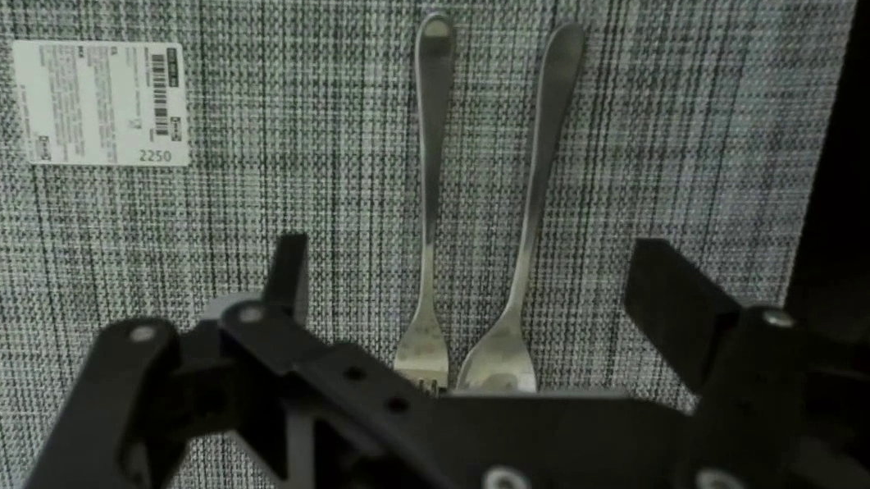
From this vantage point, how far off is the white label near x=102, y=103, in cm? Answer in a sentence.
From the lens, the white label near x=102, y=103 is about 21.9 centimetres away.
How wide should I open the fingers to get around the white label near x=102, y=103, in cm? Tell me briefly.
The white label near x=102, y=103 is approximately 6.1 centimetres in width.
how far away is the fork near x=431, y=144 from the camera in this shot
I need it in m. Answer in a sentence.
The fork near x=431, y=144 lies at roughly 0.220 metres from the camera.
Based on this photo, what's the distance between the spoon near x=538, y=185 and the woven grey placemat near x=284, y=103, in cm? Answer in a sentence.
The vector from the spoon near x=538, y=185 to the woven grey placemat near x=284, y=103 has a length of 9.8 centimetres.
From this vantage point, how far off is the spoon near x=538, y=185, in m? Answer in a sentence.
In camera coordinates, the spoon near x=538, y=185 has a depth of 0.223 metres.
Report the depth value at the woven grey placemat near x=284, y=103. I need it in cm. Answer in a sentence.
The woven grey placemat near x=284, y=103 lies at roughly 21.9 centimetres from the camera.
